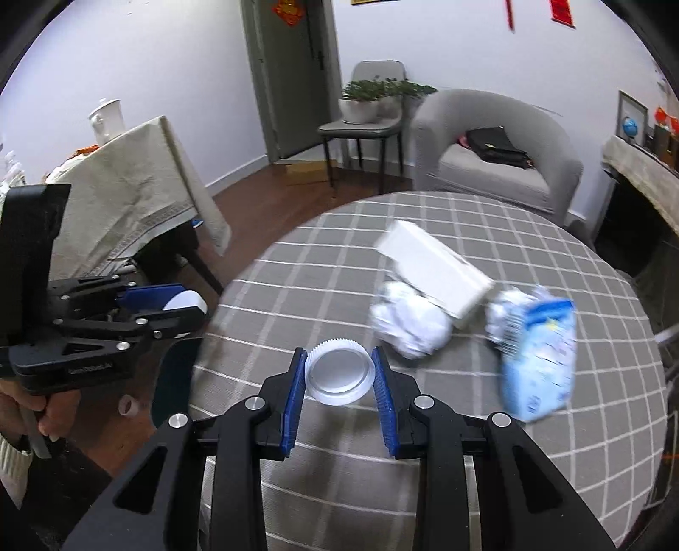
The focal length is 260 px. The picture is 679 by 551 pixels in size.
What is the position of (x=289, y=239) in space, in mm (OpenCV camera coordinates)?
(-56, -53, 289)

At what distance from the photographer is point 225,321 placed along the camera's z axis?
8.29 inches

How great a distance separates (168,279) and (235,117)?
4.833 feet

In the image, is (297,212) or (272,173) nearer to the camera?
(297,212)

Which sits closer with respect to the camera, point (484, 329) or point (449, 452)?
point (449, 452)

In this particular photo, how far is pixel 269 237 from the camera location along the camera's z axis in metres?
1.253

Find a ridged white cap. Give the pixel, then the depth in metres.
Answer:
[340, 375], 0.116 metres

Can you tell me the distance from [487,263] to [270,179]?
1.959 metres

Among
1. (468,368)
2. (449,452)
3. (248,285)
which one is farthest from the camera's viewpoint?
(248,285)

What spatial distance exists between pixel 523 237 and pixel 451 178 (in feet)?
2.494

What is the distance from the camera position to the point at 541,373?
0.118 meters

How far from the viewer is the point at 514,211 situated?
301 millimetres

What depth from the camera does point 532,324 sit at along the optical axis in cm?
12.7

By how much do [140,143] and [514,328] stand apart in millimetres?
712

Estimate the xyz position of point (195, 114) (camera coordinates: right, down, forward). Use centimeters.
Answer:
(-105.5, -126.1, 139.6)

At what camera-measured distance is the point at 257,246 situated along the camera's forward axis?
1210 millimetres

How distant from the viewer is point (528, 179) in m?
0.769

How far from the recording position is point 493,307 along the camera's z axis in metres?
0.165
